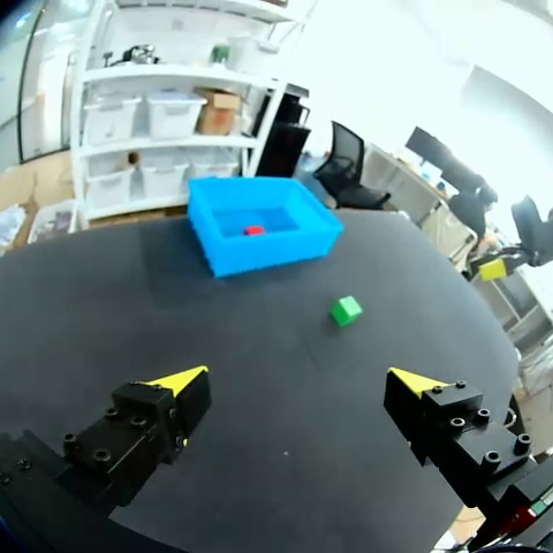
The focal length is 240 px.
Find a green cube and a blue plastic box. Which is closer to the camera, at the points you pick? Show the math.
Green cube: pixel (347, 310), depth: about 34.3 cm
Blue plastic box: pixel (257, 198), depth: about 45.5 cm
Comparison: 34.3 < 45.5
Answer: green cube
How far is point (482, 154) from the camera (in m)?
2.21
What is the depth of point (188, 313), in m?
0.28
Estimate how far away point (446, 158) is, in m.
2.33
